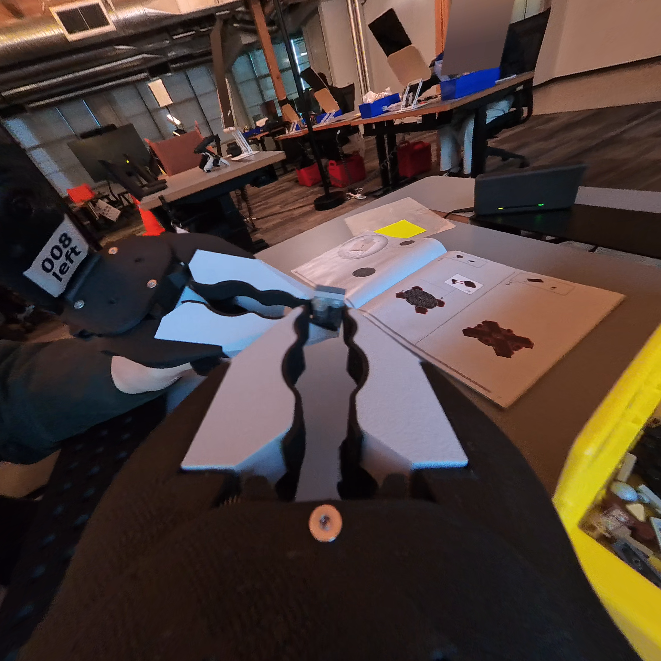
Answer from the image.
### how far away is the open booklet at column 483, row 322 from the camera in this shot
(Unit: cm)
27.9 cm

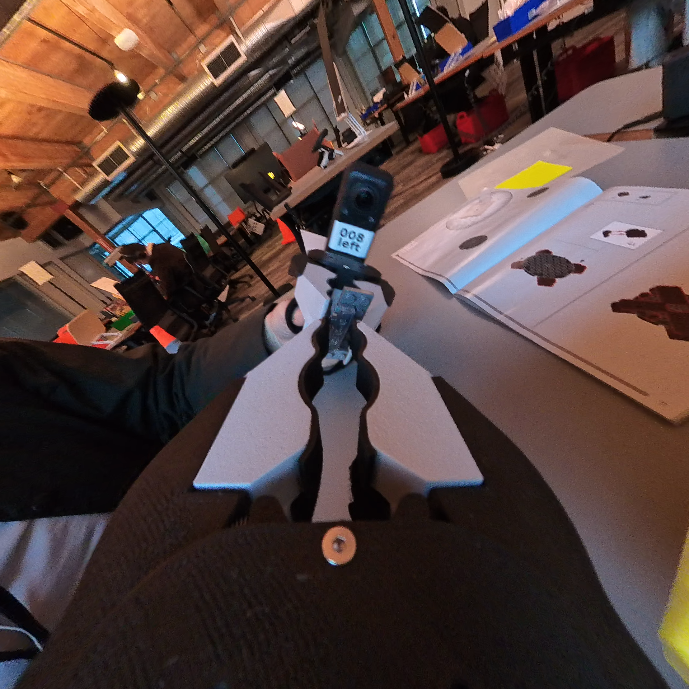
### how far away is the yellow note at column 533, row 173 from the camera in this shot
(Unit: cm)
39.6 cm

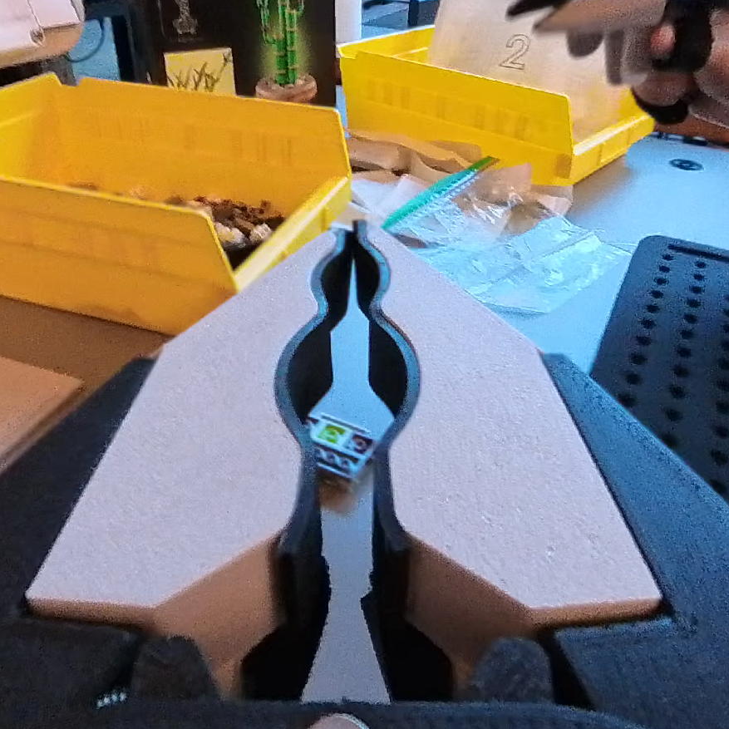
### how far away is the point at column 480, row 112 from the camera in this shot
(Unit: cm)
63.1 cm

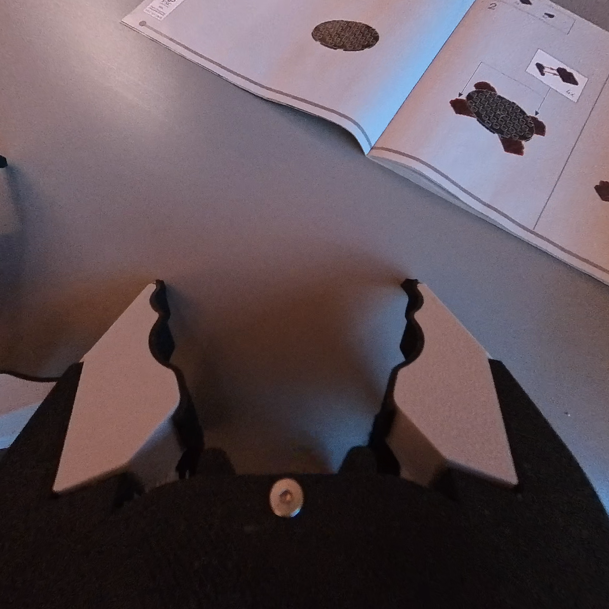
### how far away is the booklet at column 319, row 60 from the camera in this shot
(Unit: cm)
17.7 cm

